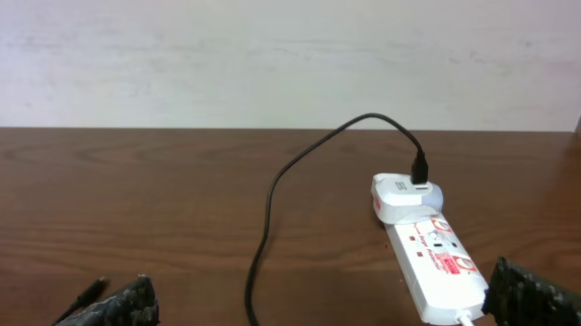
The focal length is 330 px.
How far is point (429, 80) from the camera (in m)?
0.580
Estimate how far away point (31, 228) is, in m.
0.363
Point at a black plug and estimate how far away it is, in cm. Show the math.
Position in the image: (420, 165)
Edge pixels: (418, 184), (421, 150)
Apparent size = √((421 - 418)² + (184 - 150)²) = 34 px
Physical size ≈ 3.5 cm
Depth = focal length · physical size / apparent size = 330 · 3.5 / 34 = 34.0 cm
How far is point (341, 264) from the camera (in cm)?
32.8
